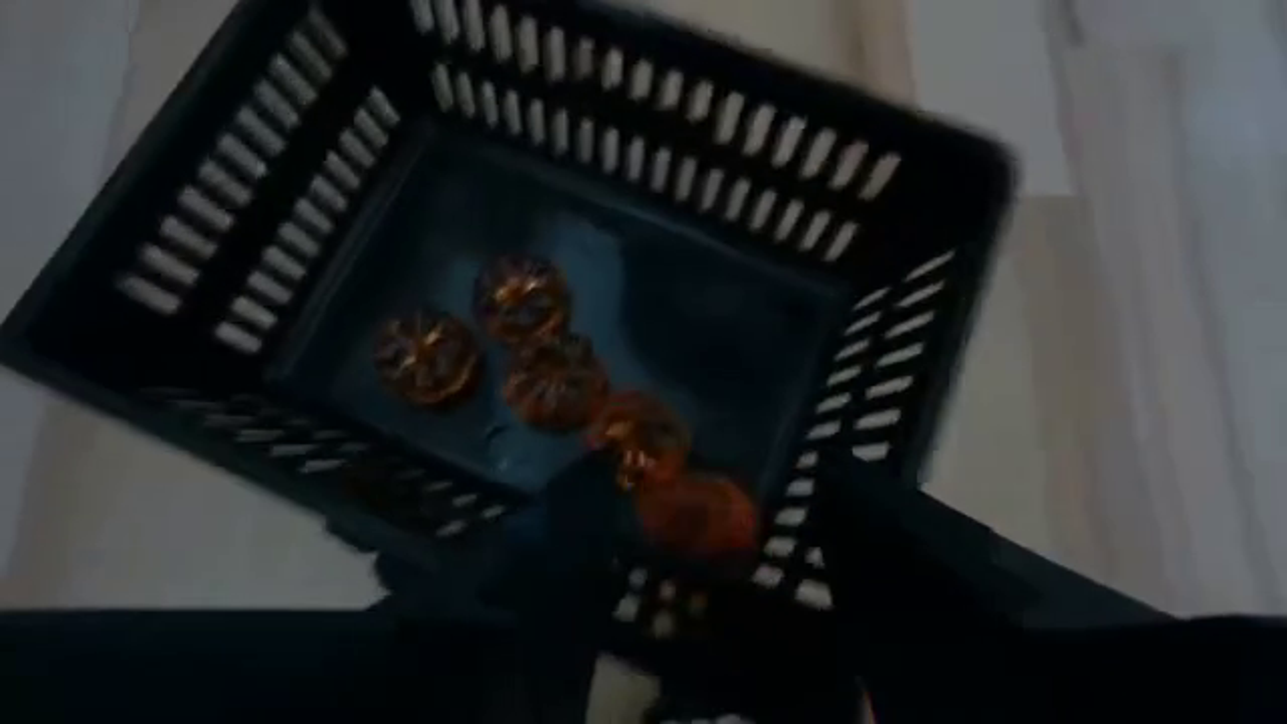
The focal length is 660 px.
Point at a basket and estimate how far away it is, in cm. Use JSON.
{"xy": [395, 139], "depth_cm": 17.4}
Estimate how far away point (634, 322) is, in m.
0.168
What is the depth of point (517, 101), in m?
0.161
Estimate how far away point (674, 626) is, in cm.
10.8
